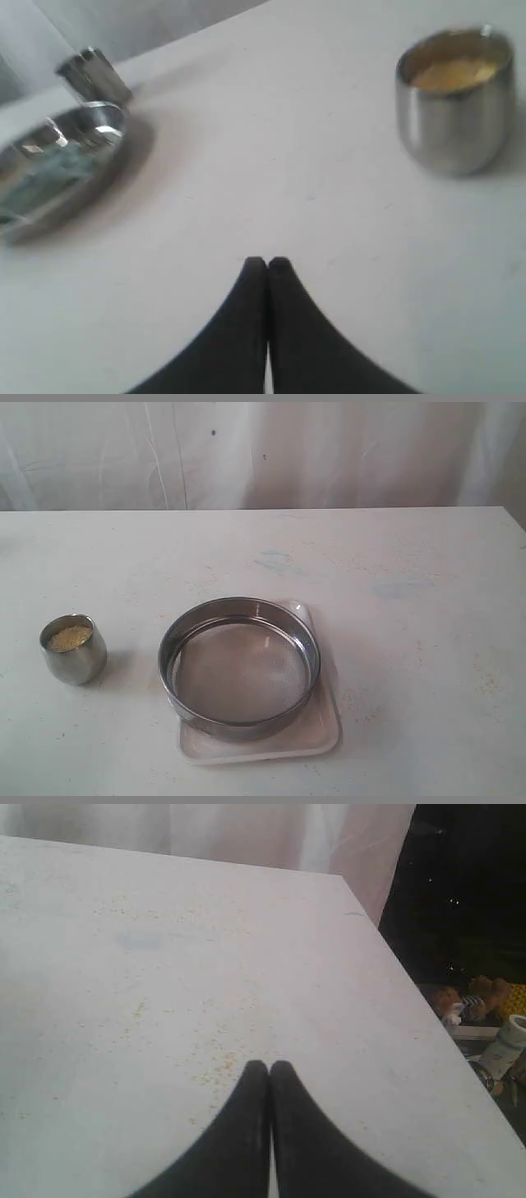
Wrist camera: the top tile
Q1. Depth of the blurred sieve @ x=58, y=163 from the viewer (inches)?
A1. 19.1 in

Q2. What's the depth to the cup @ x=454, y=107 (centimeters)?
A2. 24.1 cm

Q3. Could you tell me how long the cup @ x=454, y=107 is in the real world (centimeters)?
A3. 10.1 cm

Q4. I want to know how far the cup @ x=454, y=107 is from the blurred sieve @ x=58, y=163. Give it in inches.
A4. 17.0 in

